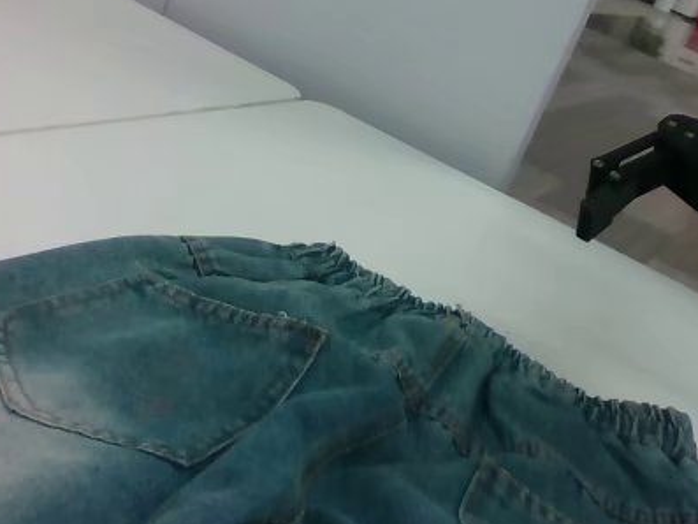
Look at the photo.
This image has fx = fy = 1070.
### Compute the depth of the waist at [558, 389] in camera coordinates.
48.6 cm.

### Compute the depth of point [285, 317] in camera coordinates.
47.5 cm.

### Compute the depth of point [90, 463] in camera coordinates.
37.2 cm.

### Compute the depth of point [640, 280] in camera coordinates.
81.0 cm.

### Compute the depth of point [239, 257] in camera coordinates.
53.5 cm.

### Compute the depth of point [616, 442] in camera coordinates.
46.5 cm.

